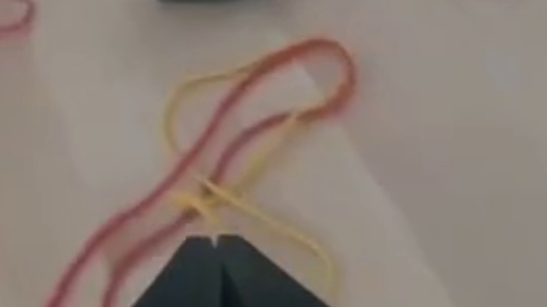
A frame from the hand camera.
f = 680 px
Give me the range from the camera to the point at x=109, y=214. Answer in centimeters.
24.1
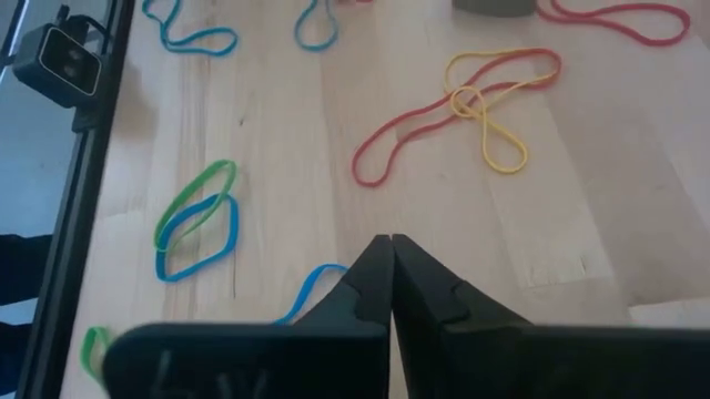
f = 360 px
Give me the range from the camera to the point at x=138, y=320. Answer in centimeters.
22.5
